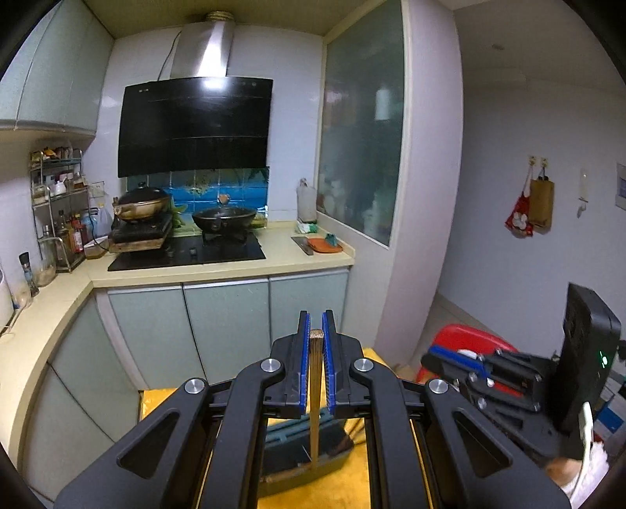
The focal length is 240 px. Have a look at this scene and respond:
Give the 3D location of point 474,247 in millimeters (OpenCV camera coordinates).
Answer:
(1445, -110, 1798)

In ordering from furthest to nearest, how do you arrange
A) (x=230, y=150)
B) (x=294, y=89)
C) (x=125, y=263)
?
(x=294, y=89), (x=230, y=150), (x=125, y=263)

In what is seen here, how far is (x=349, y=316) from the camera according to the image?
46.29 inches

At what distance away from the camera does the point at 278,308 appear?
106.3cm

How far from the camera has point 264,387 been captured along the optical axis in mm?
68

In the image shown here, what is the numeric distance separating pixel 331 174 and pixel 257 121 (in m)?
0.503

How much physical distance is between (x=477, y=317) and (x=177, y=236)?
2.431 m

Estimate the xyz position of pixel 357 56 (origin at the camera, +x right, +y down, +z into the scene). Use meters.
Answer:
(0.223, -0.997, 0.858)

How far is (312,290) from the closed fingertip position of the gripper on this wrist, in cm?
97.0

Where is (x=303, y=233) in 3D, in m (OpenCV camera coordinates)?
(-0.050, -0.157, 1.407)

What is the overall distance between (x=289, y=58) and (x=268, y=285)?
1360 millimetres

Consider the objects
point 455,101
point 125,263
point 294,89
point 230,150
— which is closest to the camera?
point 455,101

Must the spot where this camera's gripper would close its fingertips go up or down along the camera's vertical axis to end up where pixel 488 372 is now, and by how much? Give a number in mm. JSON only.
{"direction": "down", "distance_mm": 58}

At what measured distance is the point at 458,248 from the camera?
1972mm

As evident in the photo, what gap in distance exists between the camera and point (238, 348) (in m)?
1.068

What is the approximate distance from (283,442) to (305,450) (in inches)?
2.77

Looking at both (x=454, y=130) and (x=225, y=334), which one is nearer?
(x=454, y=130)

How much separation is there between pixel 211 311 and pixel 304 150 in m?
1.059

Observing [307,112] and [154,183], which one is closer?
[154,183]

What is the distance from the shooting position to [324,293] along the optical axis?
1.129 meters

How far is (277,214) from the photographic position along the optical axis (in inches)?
58.28

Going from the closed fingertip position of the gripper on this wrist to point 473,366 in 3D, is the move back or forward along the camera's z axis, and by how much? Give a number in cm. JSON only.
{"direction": "forward", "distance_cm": 2.0}

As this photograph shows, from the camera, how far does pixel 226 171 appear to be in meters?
1.261

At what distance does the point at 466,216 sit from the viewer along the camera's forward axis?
184.8 centimetres

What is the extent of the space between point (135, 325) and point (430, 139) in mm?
1410

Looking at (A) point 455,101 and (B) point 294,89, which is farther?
(B) point 294,89

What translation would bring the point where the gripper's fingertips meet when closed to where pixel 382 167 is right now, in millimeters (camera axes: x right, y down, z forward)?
(269, -390, 727)
